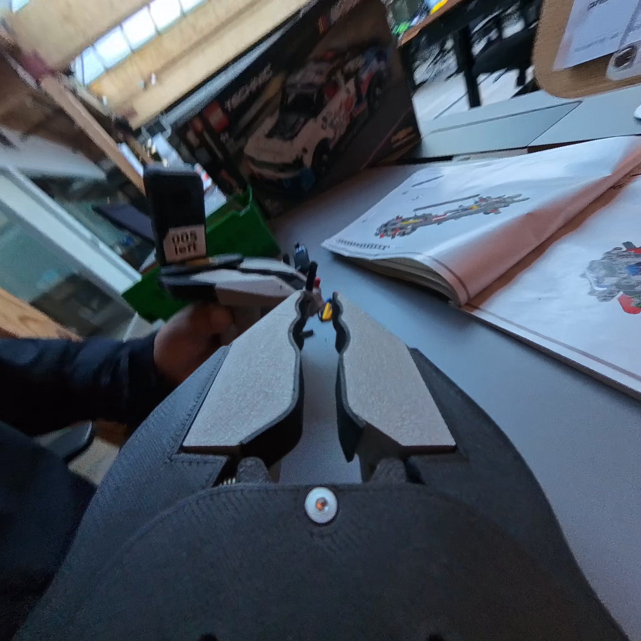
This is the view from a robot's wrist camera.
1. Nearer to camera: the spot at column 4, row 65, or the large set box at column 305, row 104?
The large set box at column 305, row 104 is closer.
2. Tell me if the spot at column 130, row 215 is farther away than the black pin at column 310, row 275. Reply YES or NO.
YES
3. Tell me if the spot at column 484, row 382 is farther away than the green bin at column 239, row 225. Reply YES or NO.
NO
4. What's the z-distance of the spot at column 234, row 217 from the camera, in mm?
About 441 mm.
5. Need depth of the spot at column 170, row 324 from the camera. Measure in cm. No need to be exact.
Roughly 26 cm from the viewpoint.
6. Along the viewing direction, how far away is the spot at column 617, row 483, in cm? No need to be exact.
11 cm from the camera.
